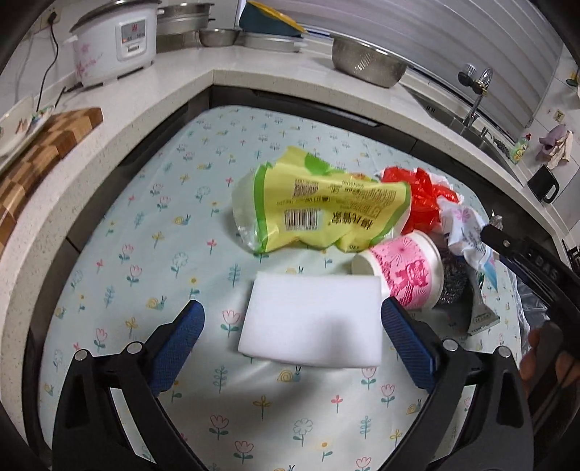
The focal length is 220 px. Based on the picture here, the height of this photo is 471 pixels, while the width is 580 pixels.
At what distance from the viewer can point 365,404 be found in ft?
0.490

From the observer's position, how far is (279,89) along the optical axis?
400 mm

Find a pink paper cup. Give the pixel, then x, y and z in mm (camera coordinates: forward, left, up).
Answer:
[410, 272], at (183, -110, -34)

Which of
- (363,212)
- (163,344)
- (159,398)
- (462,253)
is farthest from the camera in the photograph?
(363,212)

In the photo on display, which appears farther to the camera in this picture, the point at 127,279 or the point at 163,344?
the point at 127,279

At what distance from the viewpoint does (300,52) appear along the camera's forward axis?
2.110 ft

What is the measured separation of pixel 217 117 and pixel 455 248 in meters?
0.441

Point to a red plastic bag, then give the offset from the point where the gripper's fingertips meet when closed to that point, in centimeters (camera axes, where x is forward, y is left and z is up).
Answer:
(421, 199), offset (10.5, -15.8, 7.8)

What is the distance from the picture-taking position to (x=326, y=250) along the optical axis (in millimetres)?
238

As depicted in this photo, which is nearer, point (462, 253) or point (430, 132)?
point (462, 253)

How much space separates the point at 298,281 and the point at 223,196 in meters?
0.152

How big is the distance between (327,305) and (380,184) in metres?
0.116

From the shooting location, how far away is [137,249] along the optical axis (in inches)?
7.80

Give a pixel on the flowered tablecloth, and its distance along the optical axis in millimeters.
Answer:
[145, 254], 197 millimeters

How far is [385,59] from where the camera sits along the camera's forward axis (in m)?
0.430

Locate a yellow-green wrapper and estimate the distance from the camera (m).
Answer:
[319, 210], 0.211 m

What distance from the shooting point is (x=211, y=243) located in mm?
220

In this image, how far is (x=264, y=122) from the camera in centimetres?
38.2

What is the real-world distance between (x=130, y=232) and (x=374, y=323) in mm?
258

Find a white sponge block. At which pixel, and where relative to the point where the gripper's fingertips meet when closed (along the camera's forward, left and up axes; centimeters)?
[312,319], offset (1.5, -1.5, -2.3)

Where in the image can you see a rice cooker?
[112,40]

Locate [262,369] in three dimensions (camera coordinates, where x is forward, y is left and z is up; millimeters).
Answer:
(159, 24, -111)

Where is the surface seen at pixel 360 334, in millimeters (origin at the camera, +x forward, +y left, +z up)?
(133, -46, -66)
